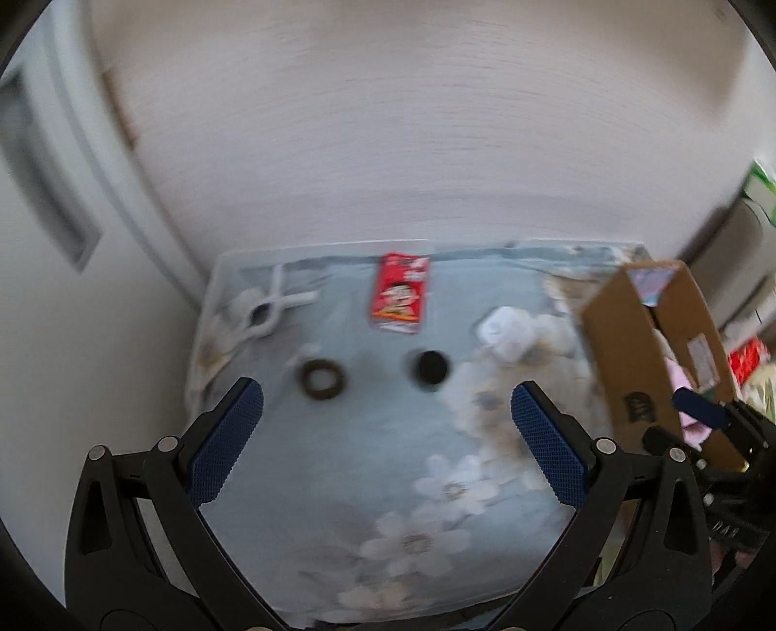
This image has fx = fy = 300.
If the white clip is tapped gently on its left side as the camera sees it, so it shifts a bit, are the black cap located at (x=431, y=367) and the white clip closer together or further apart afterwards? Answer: closer together
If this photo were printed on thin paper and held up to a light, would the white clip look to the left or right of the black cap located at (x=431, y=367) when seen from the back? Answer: right
